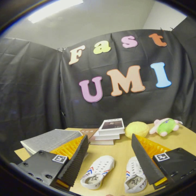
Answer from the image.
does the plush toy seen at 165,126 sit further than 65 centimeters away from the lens no
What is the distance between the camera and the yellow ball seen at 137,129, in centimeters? approx. 49.2 centimeters
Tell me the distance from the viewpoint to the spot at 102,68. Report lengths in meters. approx. 1.057 meters
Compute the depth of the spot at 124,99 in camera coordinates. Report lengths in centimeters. approx. 95.9 centimeters
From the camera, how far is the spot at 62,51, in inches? approx. 54.4 inches
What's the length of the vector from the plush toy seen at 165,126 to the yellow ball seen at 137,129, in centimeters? approx. 18.5 centimeters
